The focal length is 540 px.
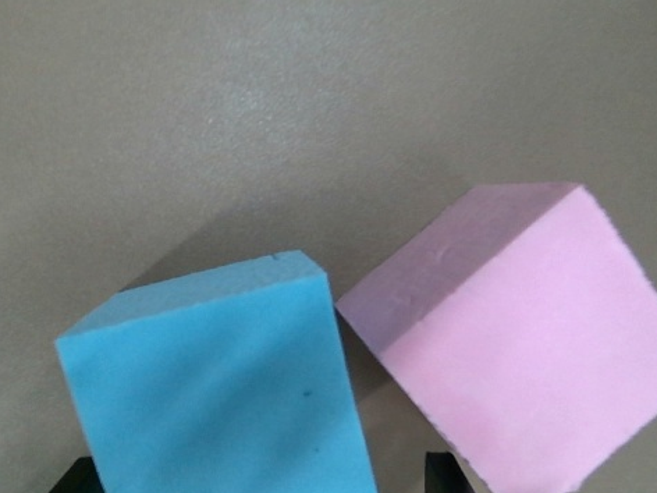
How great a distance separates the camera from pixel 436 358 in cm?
11.5

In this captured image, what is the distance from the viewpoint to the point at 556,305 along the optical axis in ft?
0.391

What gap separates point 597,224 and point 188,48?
11.8 centimetres

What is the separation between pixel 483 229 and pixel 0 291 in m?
0.136

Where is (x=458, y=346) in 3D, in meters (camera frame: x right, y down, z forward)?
(0.028, 0.021, 0.116)

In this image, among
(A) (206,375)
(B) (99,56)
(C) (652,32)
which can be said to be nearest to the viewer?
(A) (206,375)

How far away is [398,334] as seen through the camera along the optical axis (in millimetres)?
115

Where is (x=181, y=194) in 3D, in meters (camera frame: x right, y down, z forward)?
(-0.044, -0.015, 0.159)

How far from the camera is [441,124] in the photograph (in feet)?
0.560

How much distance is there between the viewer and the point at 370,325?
13.1 cm

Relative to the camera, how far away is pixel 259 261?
0.512 feet

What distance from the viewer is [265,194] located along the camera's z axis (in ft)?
0.535

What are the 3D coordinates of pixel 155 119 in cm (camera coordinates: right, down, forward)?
(-5.0, -3.7, 15.6)

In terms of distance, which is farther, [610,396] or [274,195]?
[274,195]

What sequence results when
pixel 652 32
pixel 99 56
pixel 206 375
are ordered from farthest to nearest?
1. pixel 652 32
2. pixel 99 56
3. pixel 206 375

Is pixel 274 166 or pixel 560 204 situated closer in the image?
pixel 560 204

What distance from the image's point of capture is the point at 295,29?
0.160 m

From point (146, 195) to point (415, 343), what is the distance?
91mm

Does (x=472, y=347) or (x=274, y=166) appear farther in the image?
(x=274, y=166)

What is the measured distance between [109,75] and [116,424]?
98 millimetres

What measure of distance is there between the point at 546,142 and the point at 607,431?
0.304ft

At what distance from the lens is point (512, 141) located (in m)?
0.175
